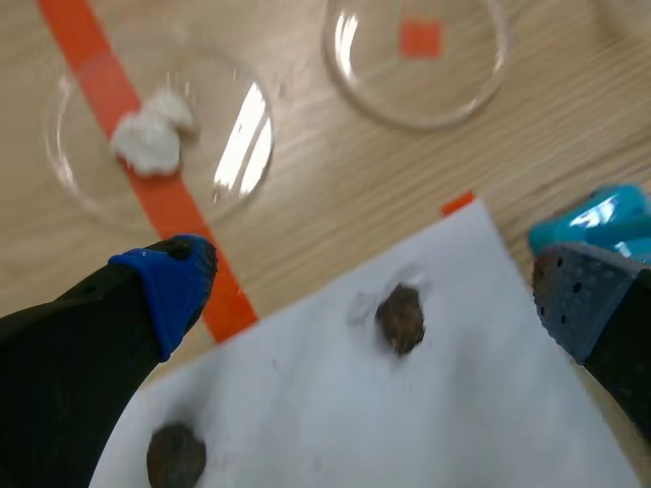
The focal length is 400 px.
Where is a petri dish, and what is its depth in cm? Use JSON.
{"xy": [419, 63], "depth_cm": 19.7}
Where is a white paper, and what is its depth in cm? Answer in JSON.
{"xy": [301, 404], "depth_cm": 16.7}
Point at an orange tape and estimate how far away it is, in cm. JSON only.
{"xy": [170, 208], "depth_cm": 17.0}
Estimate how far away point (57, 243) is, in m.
0.163
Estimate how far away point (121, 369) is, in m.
0.081
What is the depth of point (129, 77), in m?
0.176
